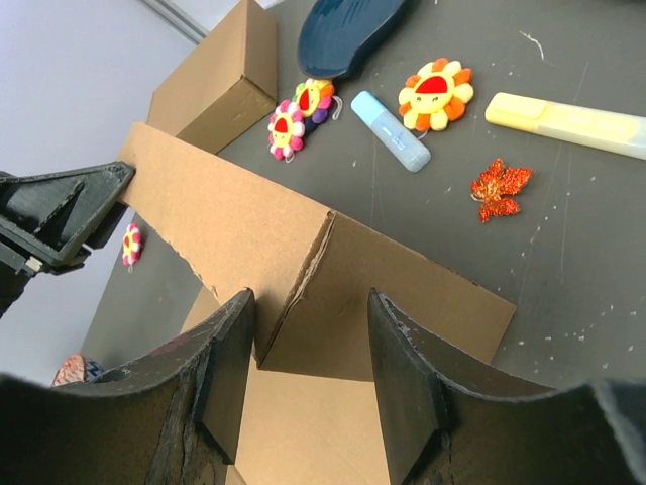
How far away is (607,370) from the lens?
0.214 meters

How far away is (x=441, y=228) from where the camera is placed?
1.017 ft

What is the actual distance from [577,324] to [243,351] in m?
0.205

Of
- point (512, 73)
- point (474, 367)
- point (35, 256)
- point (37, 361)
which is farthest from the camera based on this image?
point (37, 361)

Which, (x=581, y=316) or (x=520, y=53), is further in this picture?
(x=520, y=53)

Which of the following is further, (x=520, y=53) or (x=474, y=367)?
(x=520, y=53)

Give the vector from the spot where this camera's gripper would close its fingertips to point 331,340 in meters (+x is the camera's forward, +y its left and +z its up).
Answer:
(0.001, -0.007, -0.015)

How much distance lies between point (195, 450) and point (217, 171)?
0.501ft

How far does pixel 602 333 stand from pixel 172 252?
1.765 ft

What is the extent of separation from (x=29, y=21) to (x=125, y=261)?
1.383ft

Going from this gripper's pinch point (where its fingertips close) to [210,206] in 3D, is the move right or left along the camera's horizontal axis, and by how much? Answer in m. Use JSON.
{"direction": "left", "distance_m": 0.052}

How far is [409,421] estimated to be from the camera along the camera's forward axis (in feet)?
0.282

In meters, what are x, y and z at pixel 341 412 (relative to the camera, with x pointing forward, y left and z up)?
(0.311, -0.015, -0.131)

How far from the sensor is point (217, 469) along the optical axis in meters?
0.091

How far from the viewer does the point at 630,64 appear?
25.8 centimetres

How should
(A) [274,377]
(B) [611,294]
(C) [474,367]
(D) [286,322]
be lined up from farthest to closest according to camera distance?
(A) [274,377]
(B) [611,294]
(D) [286,322]
(C) [474,367]

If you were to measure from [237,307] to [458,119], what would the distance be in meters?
0.281

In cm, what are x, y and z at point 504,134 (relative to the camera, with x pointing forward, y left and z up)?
(30.0, -13.9, 8.5)

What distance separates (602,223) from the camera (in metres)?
0.238

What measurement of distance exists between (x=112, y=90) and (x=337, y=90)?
1.687 ft

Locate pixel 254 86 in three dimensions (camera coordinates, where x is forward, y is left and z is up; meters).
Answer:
(0.504, 0.087, 0.204)

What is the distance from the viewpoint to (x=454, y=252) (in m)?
0.296

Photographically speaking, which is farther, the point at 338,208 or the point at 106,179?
the point at 338,208

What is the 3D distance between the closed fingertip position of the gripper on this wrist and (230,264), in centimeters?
4.2

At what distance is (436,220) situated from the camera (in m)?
0.315

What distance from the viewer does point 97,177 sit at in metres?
0.288

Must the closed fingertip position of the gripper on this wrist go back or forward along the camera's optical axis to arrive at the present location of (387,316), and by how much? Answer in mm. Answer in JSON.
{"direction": "back", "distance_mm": 32}
